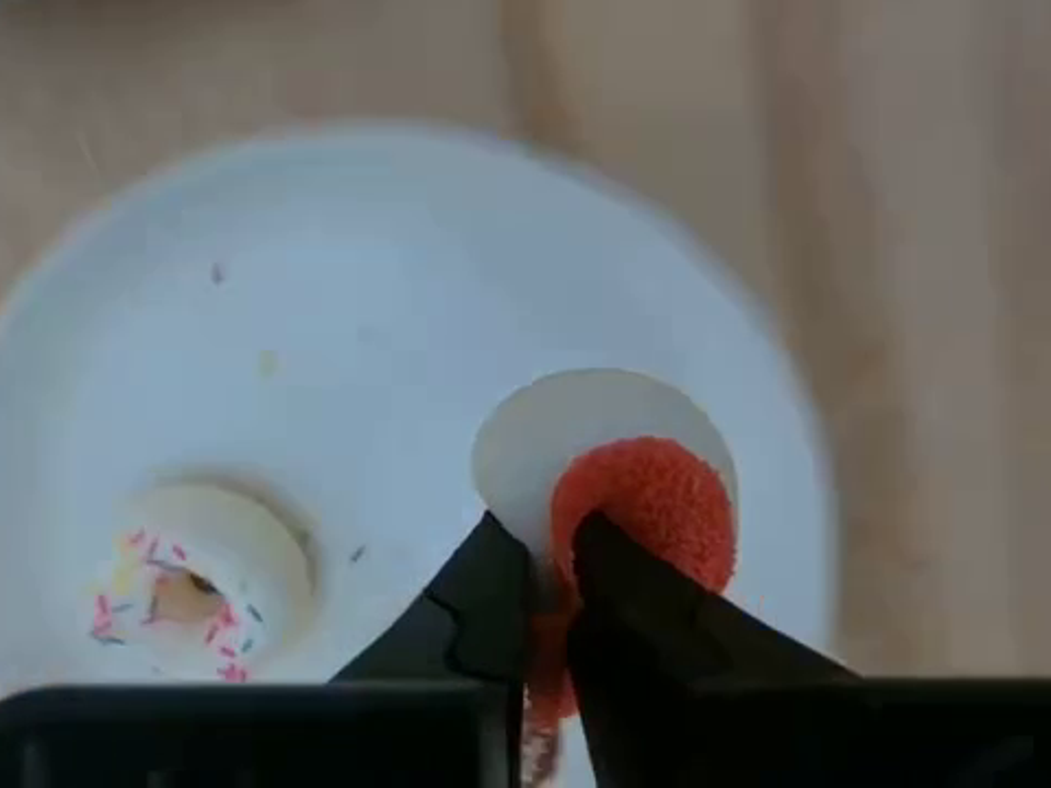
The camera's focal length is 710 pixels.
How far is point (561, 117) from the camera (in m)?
0.14
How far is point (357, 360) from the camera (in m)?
0.16
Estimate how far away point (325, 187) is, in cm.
14.3
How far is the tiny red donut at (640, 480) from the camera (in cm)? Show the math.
Real span ≈ 2.5 cm
Opposite edges: (550, 510), (732, 515)
Span in the image = √((732 - 550)² + (515 - 510)²) = 182 px
Distance = focal length · real span / span in the image = 710 · 2.5 / 182 = 9.8 cm
